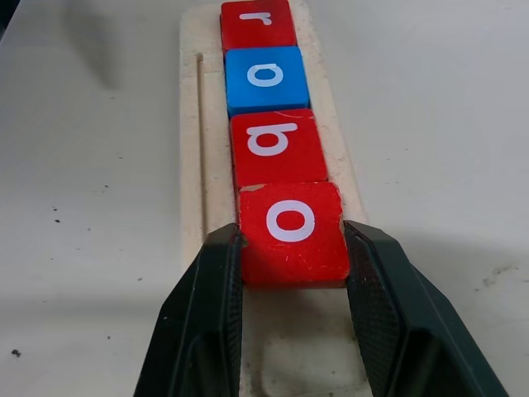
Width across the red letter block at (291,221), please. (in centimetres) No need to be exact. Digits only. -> 3
